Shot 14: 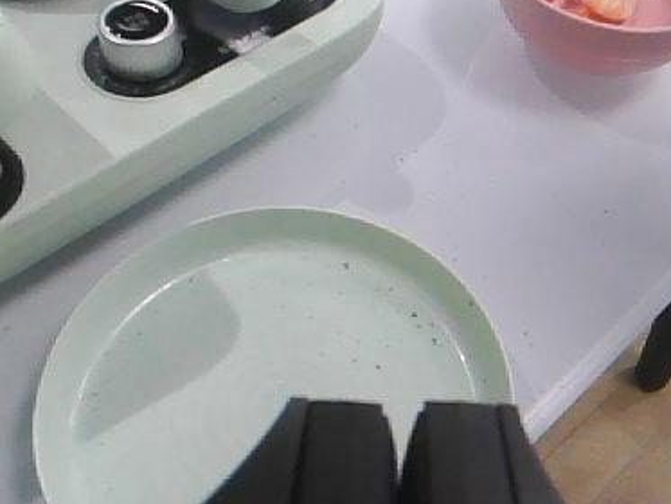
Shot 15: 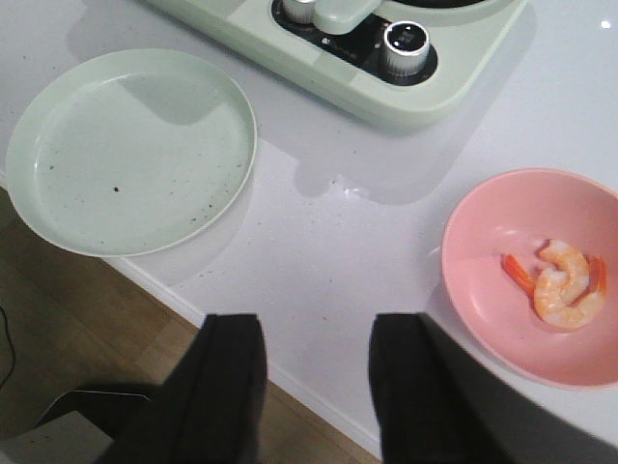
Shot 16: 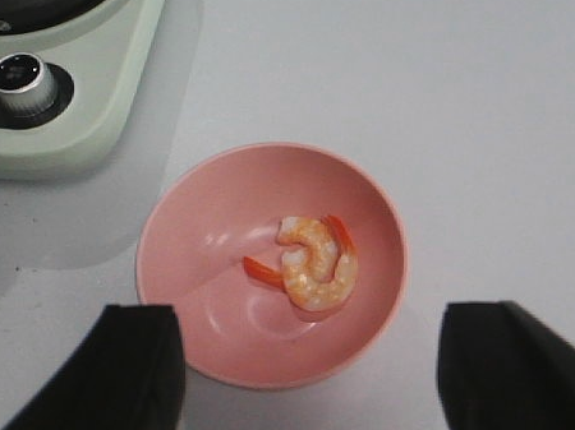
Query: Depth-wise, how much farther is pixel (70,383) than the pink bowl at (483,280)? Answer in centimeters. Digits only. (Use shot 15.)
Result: 70.8
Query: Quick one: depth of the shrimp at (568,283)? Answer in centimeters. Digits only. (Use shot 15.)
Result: 31.8
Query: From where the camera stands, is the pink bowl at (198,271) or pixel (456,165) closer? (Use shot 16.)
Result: pink bowl at (198,271)
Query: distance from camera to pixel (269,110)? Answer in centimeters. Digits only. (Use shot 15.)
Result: 39.5
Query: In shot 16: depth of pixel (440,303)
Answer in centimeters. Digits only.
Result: 35.9
